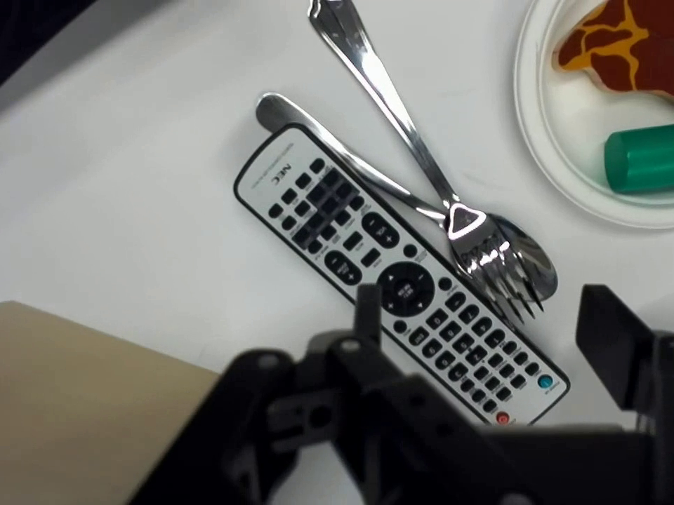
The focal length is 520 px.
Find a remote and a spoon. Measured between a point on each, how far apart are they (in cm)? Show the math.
Remote: pixel (322, 211), depth ≈ 24.3 cm
Spoon: pixel (279, 113), depth ≈ 25.8 cm
Gap in the image plane ≈ 5.6 cm
Depth gap = 25.8 − 24.3 = 1.5 cm
Total distance = √(gap in the image plane² + depth gap²) = √(5.6² + 1.5²) = 5.8 cm
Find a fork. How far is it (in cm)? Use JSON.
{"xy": [488, 261], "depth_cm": 26.6}
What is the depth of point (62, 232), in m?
0.276
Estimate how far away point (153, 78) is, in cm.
25.6
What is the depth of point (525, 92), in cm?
25.1
